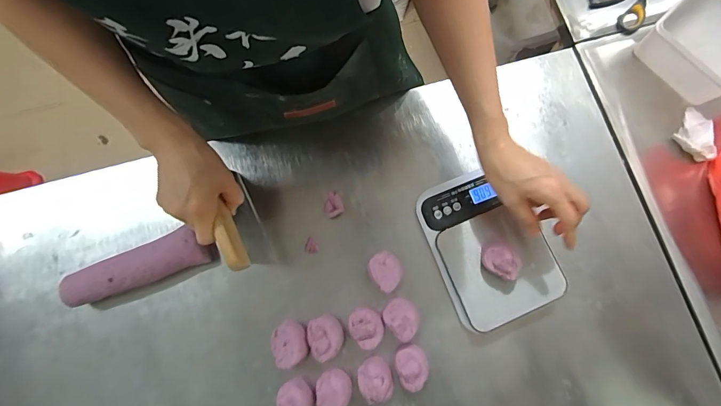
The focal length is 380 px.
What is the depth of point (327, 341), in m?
0.478
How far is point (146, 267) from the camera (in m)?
0.479
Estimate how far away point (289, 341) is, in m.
0.478
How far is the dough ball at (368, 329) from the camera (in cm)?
49.8
